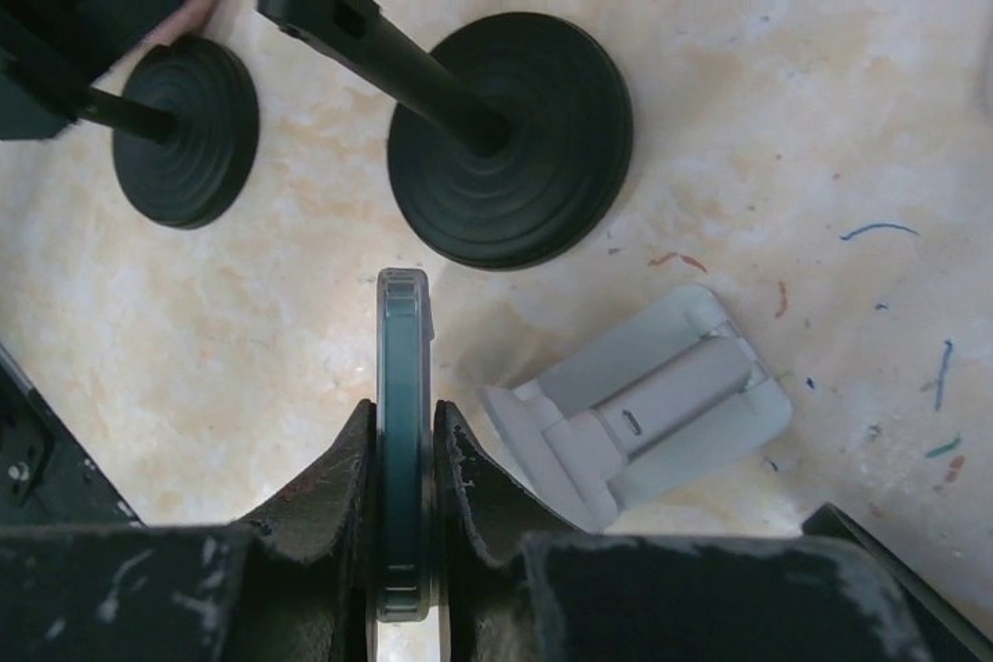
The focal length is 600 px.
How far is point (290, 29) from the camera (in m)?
0.150
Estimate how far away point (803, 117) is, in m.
0.219
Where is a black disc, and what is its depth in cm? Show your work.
Location: (182, 175)
Opposite edges: (167, 225), (206, 40)
Size in pixels = sqrt((206 - 167)^2 + (225 - 40)^2) = 189 px
Real size: about 10.8 cm
Distance from the camera = focal length * real size / size in pixels = 600 * 10.8 / 189 = 34.3 cm
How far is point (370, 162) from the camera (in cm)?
30.5
